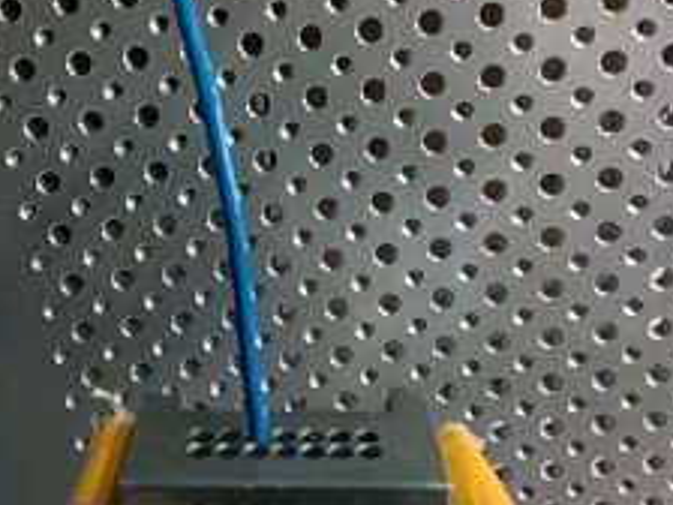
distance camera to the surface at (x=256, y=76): 12.4 inches.
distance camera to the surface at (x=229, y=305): 13.5 inches.
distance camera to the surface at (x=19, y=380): 13.9 inches.
